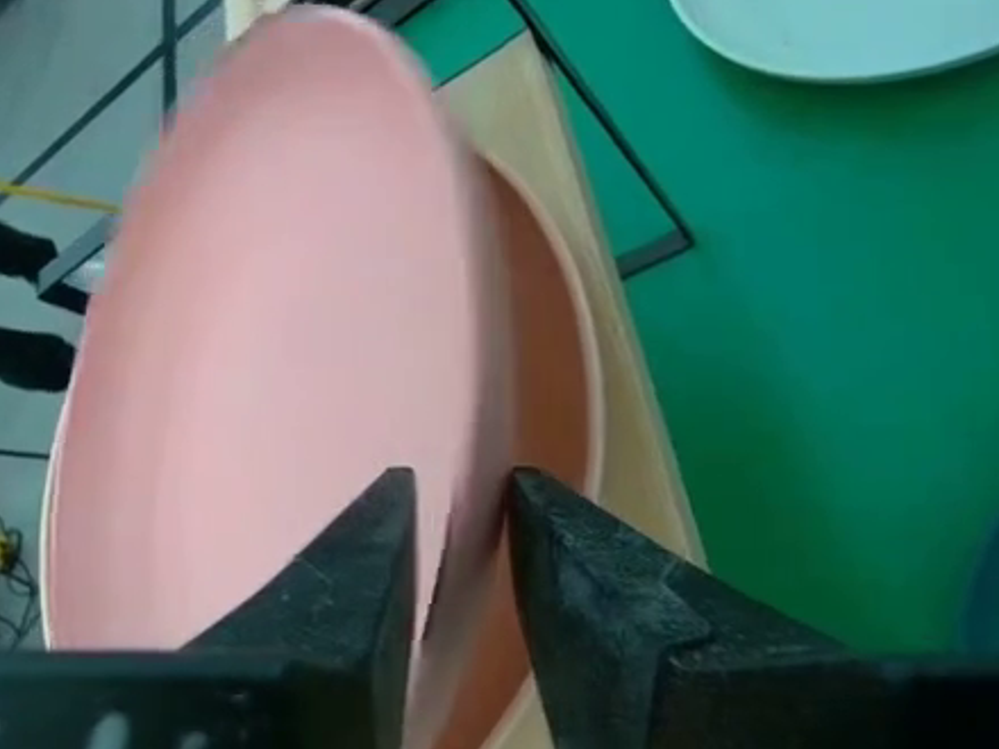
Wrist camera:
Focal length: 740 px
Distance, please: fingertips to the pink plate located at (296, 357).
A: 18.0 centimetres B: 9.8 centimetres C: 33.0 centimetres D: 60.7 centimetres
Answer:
B
